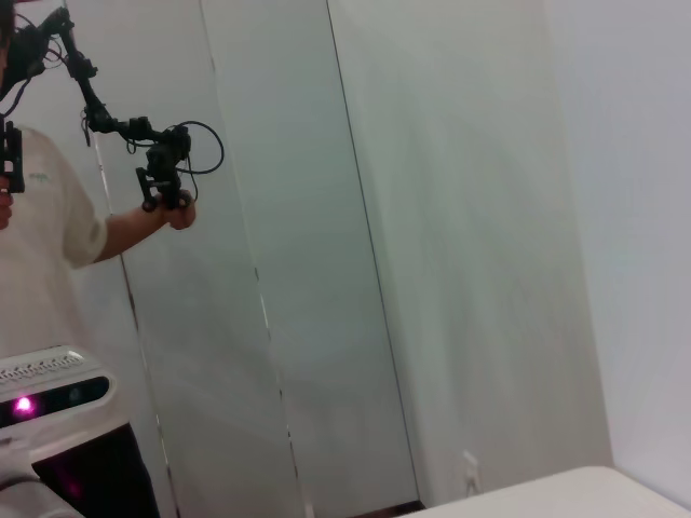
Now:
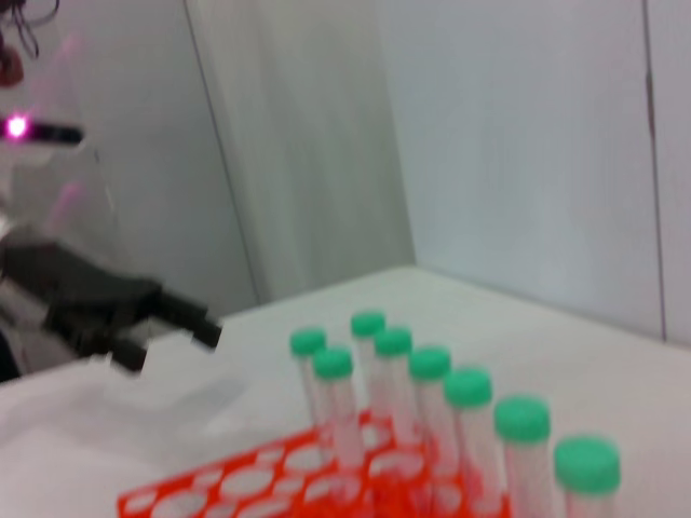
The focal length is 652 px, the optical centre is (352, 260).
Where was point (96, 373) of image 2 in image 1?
out of view
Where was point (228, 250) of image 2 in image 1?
[381, 385]
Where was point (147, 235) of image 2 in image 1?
[300, 367]
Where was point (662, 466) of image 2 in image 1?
out of view
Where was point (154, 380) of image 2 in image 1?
out of view
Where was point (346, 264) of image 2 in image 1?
[515, 425]
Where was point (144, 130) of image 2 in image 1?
[304, 260]
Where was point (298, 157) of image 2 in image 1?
[461, 297]
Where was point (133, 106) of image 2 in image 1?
[295, 237]
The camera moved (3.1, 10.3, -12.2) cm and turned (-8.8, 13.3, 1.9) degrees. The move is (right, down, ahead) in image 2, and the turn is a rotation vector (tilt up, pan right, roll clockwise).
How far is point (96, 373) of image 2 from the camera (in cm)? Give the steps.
In image 1: out of view, so can't triangulate
Depth ≈ 72.2 cm
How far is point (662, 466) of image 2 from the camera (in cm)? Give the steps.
In image 1: out of view, so can't triangulate
Depth ≈ 40.1 cm
